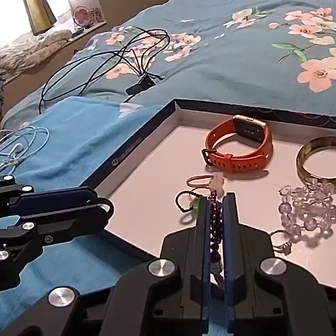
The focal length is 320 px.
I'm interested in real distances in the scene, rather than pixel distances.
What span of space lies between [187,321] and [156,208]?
0.745 ft

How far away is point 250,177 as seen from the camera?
0.287 meters

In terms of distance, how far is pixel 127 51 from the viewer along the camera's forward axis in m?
1.002

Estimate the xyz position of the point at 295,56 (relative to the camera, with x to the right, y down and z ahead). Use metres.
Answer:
(0.230, -0.200, 0.522)

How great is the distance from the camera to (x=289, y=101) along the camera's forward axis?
0.468 m

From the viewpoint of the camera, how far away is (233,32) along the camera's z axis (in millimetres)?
708

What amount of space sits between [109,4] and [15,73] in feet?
3.171

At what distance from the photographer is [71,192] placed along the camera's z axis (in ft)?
0.675

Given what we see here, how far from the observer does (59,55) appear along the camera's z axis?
2.181 metres

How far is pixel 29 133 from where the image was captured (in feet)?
1.697

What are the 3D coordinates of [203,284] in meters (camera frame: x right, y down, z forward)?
(0.008, 0.031, 0.081)

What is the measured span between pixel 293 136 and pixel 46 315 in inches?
11.28

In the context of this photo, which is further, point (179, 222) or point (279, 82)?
point (279, 82)

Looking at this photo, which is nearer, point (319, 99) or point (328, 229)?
point (328, 229)

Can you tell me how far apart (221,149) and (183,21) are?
35.62 inches

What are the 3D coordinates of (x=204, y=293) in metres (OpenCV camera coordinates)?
(0.008, 0.033, 0.079)

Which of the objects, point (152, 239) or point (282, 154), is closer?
point (152, 239)

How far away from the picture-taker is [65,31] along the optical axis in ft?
7.240

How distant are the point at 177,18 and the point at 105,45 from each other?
29.4 cm

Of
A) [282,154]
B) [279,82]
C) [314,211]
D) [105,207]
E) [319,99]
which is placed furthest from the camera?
[279,82]

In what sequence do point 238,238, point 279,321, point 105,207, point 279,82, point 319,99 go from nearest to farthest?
point 279,321, point 238,238, point 105,207, point 319,99, point 279,82

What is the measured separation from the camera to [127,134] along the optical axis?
0.409 metres

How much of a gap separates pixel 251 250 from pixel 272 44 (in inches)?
22.67
